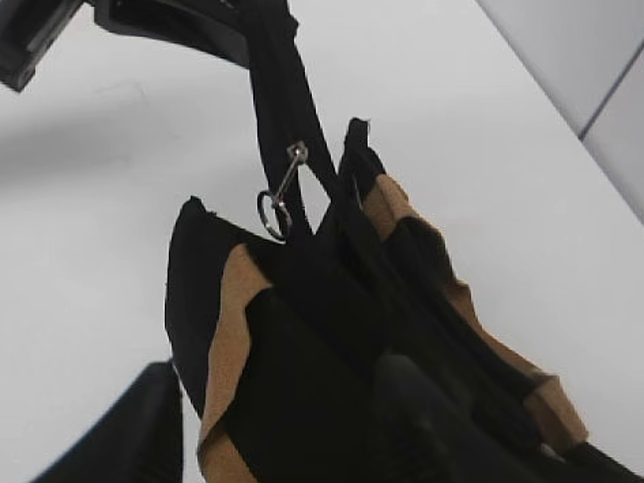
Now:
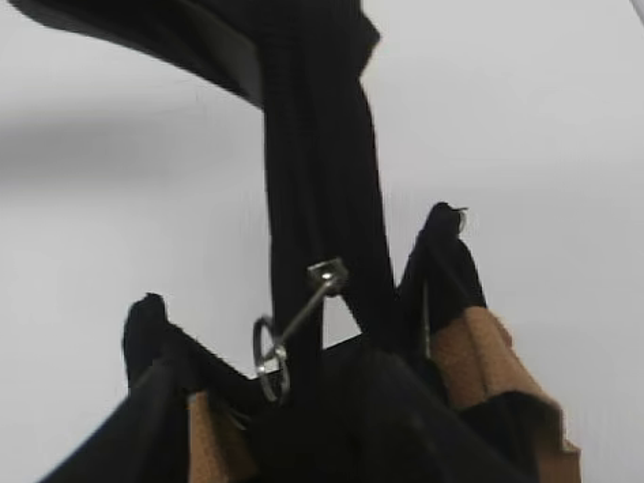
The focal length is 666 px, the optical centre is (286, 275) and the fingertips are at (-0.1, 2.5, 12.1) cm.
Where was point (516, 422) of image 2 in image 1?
[418, 245]
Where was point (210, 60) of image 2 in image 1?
[214, 46]
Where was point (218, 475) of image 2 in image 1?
[264, 283]
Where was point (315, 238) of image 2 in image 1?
[287, 131]
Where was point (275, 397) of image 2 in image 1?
[282, 234]
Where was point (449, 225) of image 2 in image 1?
[361, 131]
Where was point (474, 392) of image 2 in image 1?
[389, 225]
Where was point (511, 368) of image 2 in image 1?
[407, 207]
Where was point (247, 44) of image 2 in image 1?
[237, 35]
